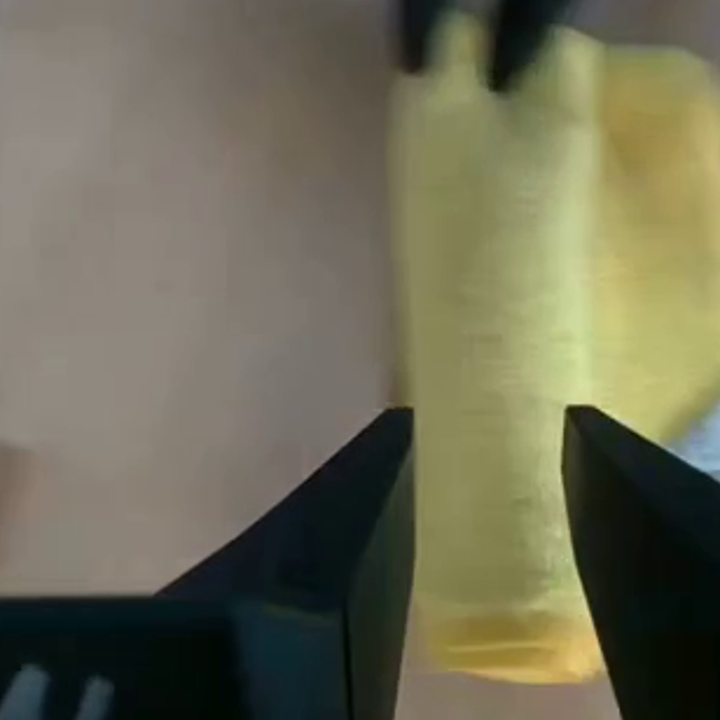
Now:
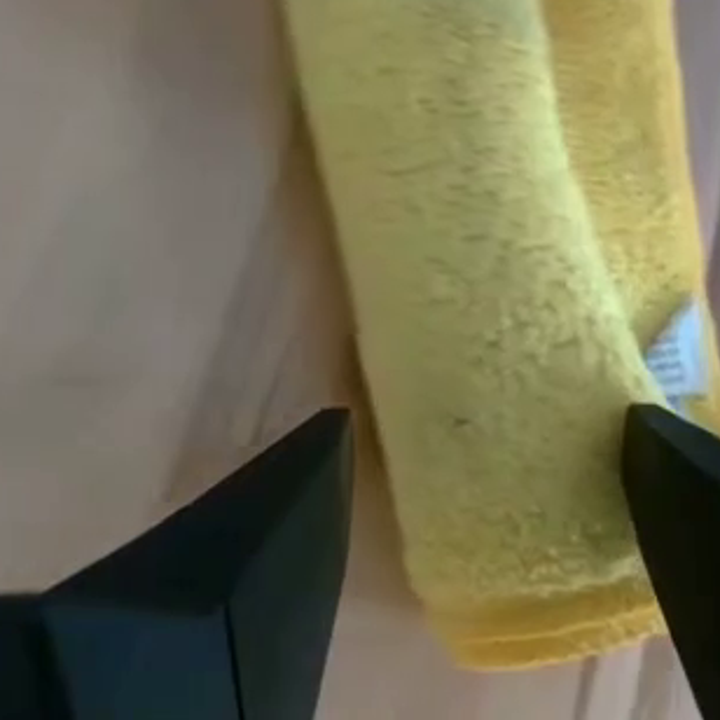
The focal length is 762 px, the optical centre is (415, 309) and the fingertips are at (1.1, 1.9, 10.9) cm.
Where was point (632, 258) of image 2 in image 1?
[682, 354]
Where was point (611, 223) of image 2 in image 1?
[666, 326]
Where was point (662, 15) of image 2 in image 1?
[713, 148]
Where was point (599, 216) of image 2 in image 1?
[652, 321]
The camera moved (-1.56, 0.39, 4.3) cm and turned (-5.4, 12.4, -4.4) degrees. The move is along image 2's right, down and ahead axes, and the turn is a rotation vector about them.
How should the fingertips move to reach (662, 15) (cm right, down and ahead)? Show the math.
In image 1: (713, 148)
Lens distortion: small
Without the rotation = (713, 148) rotated by (5.4, -12.4, 4.4) degrees = (553, 100)
Shift in x = 553 - 662 = -109 px
Pixels from centre = 553 - 415 = 138 px
Depth = (focal length * move right - pixels from centre * move ahead) / shift = (762 * (-1.56) - 138 * 4.3) / (-109) = (-1188.72 - 593.4) / (-109) = -1782.12 / (-109) = 16.3 cm
Right of the camera = (x - centre x) * depth / focal length = (662 - 415) * 16.3 / 762 = 5.3 cm
Down from the camera = (y - centre y) * depth / focal length = (15 - 309) * 16.3 / 762 = -6.3 cm
Offset = (right, down, depth) - fingertips = (5.3, -6.3, 16.3) - (1.1, 1.9, 10.9) = (4.2, -8.2, 5.4) cm
Between the fingers? no
